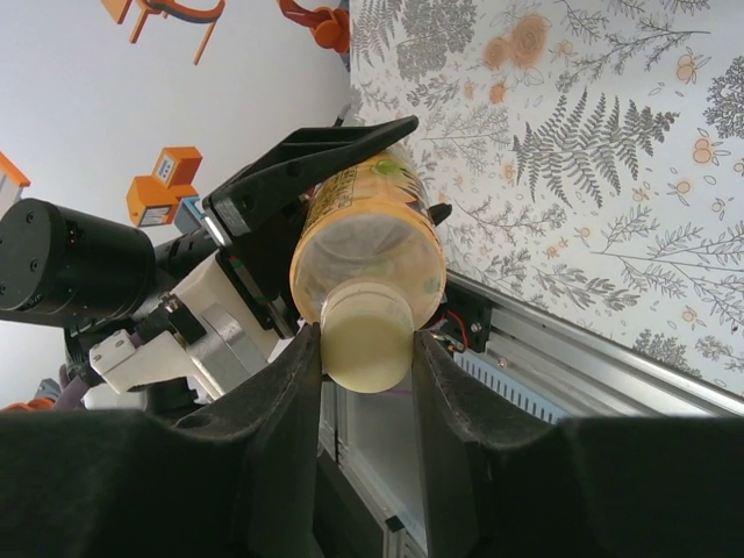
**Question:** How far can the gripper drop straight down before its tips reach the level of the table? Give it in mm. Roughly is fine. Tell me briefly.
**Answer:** The tool tip's height over the table is 297 millimetres.

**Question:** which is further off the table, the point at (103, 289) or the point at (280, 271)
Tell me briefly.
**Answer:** Of the point at (103, 289) and the point at (280, 271), the point at (103, 289) is higher.

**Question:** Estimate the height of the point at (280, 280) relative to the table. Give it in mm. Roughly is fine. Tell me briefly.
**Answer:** The point at (280, 280) is 292 millimetres above the table.

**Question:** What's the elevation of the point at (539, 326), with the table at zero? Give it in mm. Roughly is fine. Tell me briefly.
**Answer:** The point at (539, 326) is 0 millimetres above the table.

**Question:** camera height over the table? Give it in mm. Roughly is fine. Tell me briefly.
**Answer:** The lens's height over the table is 363 millimetres.

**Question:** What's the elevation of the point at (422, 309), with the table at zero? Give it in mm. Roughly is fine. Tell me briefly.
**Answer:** The point at (422, 309) is 262 millimetres above the table.

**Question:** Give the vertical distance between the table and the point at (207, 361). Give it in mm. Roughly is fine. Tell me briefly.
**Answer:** Relative to the table, the height of the point at (207, 361) is 341 millimetres.

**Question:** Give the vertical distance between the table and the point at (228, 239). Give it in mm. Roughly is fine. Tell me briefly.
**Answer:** Relative to the table, the height of the point at (228, 239) is 318 millimetres.

